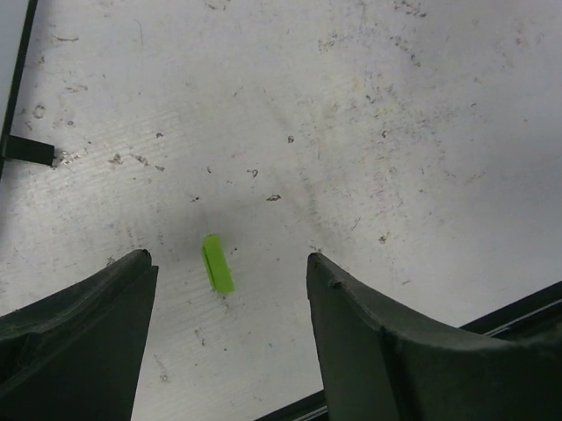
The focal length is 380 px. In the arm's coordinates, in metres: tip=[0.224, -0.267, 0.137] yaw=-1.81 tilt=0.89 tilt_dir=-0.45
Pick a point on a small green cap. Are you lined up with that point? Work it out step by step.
Small green cap: at (217, 263)
Spot straight below the gripper: (193, 236)
Gap right in the picture ≈ 0.016 m
Gap up in the picture ≈ -0.019 m
Picture right, in the arm's axes = (cos(yaw), sin(yaw)) = (cos(-1.81), sin(-1.81)) = (-0.237, -0.972)
Picture up, in the arm's axes = (-sin(yaw), cos(yaw)) = (0.972, -0.237)
Move = gap right * picture right + gap up * picture up = 0.016 * (-0.237, -0.972) + (-0.019) * (0.972, -0.237) = (-0.022, -0.011) m
Goal = tip + move = (0.224, -0.267) + (-0.022, -0.011) = (0.202, -0.278) m
Distance to move = sqrt((-0.022)^2 + (-0.011)^2) = 0.025 m
Lined up (within 0.02 m)? 0.025 >= 0.02, so no
